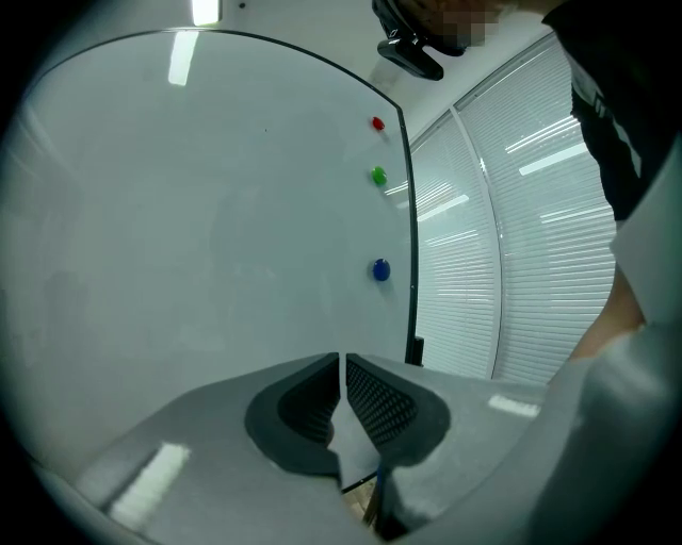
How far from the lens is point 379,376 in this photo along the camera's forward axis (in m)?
0.072

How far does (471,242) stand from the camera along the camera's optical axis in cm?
64.7

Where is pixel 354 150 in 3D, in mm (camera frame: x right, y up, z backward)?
(17, 178, -200)

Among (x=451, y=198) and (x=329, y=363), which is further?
(x=451, y=198)

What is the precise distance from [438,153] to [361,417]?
1.285 m

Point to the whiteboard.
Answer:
(212, 212)

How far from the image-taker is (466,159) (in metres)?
0.639

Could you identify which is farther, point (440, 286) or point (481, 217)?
point (440, 286)

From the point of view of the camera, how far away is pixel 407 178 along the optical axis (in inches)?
10.47

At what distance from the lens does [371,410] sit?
7.5 centimetres

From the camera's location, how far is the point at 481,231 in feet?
1.972

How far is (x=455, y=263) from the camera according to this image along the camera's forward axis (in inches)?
28.54

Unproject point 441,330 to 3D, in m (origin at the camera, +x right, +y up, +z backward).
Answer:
(0.532, -0.311, -0.758)

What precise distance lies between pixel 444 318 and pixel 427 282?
9.08 inches

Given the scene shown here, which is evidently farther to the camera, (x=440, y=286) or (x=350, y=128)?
(x=440, y=286)

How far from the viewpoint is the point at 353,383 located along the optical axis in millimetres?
95

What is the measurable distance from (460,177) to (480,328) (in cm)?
78.4

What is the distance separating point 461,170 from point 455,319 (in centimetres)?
80.5
